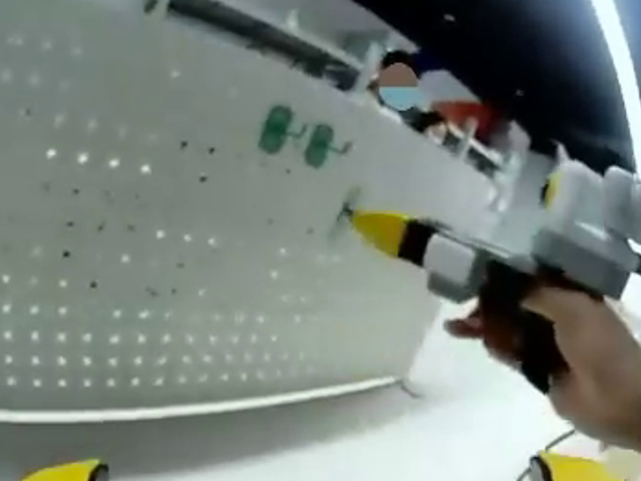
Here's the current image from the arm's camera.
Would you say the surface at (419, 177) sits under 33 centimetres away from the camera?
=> no
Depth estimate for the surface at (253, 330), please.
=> ~40.9 centimetres
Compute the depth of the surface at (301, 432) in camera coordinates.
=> ~42.9 centimetres
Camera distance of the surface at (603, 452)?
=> ~56.8 centimetres
